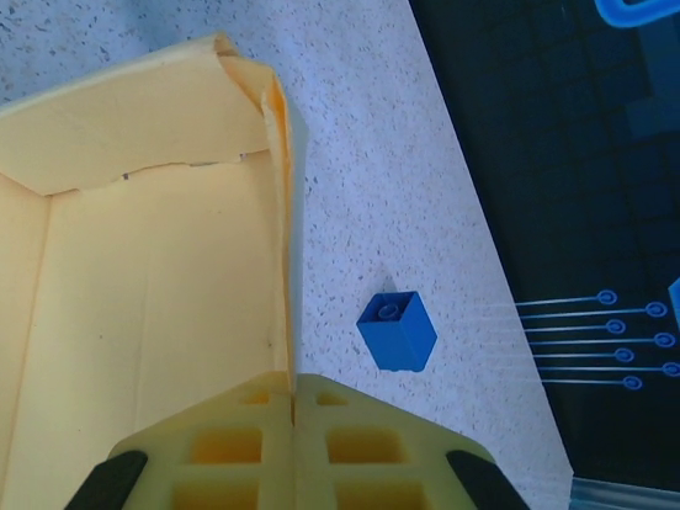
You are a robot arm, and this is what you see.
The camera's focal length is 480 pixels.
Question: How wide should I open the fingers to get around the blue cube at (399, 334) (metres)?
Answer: about 0.041 metres

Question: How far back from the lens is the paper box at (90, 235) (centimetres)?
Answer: about 15.3 centimetres

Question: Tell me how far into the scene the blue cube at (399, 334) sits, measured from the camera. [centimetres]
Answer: about 29.0 centimetres

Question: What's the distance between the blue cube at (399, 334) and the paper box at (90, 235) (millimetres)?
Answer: about 199 millimetres

